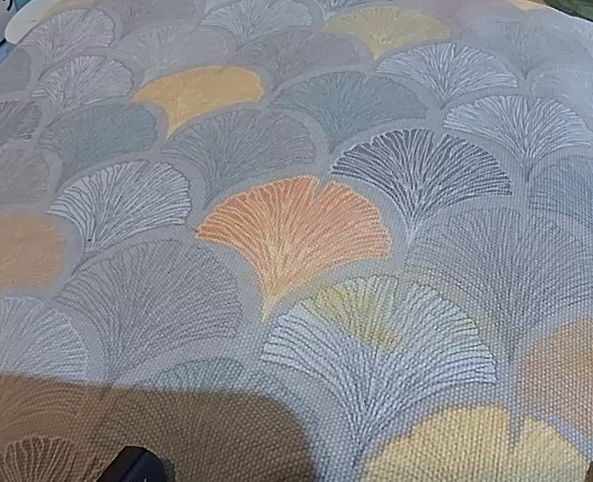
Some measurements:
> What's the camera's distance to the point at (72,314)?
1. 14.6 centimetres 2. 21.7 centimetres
1. 14.6 centimetres
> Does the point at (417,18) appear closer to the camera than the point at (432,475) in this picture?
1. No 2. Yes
1. No
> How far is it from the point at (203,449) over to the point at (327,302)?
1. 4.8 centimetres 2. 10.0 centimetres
1. 4.8 centimetres
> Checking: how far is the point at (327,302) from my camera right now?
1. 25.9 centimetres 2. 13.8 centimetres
2. 13.8 centimetres
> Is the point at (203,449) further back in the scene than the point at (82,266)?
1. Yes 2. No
2. No
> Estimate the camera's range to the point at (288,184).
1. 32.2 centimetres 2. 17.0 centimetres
2. 17.0 centimetres
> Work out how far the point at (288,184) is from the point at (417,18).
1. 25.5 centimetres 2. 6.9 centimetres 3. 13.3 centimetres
3. 13.3 centimetres
